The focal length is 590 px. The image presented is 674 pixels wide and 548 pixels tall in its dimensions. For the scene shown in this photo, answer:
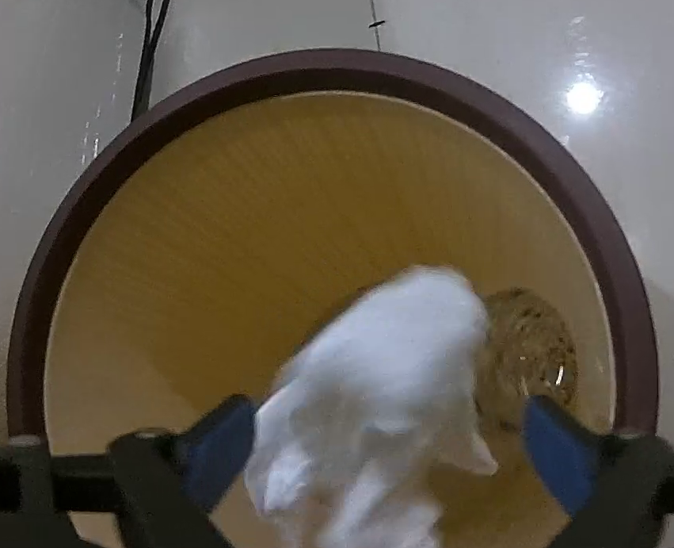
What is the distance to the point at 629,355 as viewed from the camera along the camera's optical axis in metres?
0.16

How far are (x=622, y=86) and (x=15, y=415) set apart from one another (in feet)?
1.61

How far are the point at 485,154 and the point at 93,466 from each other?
0.17 metres

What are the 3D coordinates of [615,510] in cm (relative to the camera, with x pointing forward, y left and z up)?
(6.6, -3.6, -3.1)

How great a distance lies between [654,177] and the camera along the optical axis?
16.40 inches

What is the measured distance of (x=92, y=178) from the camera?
22.8cm

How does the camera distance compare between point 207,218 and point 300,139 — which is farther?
point 207,218

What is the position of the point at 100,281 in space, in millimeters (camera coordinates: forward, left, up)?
(248, 106, -4)

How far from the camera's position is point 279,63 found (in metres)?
0.22

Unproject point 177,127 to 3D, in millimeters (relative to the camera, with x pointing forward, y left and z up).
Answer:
(232, 67, 60)

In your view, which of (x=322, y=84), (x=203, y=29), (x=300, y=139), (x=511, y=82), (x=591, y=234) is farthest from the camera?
(x=203, y=29)

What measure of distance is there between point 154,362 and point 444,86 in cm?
18.9

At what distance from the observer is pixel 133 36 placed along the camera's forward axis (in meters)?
0.54

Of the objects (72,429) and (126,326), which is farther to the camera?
(126,326)

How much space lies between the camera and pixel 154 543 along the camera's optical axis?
6.4 centimetres

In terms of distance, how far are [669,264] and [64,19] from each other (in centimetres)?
53.5

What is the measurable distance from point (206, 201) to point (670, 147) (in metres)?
0.37

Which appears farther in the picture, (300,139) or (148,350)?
(148,350)

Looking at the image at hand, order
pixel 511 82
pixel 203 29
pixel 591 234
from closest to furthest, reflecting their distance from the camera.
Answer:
pixel 591 234 → pixel 511 82 → pixel 203 29

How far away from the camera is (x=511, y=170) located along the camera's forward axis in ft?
0.65

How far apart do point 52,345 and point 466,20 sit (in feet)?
1.46

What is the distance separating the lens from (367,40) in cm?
52.1

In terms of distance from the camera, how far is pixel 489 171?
211 millimetres
